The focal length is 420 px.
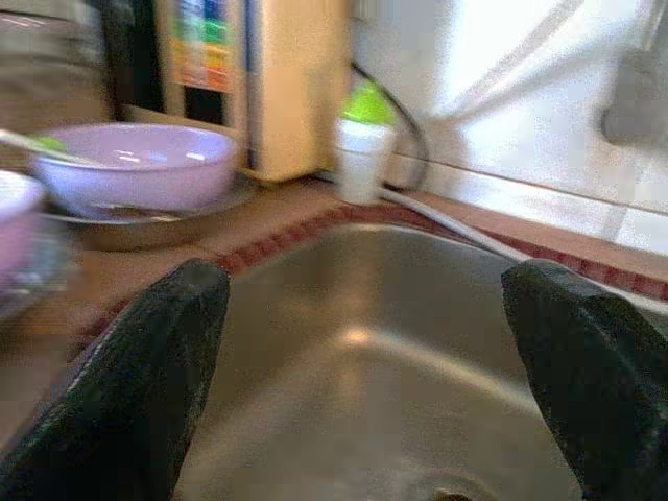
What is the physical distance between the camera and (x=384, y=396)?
0.402 meters

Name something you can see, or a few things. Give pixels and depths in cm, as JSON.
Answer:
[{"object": "sink basin", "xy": [354, 346], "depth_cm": 43.7}]

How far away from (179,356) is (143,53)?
0.454m

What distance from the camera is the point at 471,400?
0.401 meters

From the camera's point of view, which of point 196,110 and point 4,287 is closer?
point 4,287

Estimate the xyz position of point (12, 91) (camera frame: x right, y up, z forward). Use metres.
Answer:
(-0.275, 0.131, 0.356)

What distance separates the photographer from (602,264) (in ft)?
1.164

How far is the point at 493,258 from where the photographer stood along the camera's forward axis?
0.372m

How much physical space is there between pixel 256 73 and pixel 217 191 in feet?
0.398

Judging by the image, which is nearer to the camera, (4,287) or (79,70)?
(4,287)

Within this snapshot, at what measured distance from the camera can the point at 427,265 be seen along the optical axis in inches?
16.07

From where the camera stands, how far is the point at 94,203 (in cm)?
27.1

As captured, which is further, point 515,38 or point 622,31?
point 515,38

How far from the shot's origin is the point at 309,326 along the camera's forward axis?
40.5 centimetres

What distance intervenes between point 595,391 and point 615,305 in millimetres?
15

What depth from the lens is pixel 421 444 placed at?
1.181 ft

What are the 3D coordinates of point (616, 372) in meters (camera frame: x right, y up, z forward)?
(0.044, -0.020, 0.065)

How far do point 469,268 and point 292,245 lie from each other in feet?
0.540
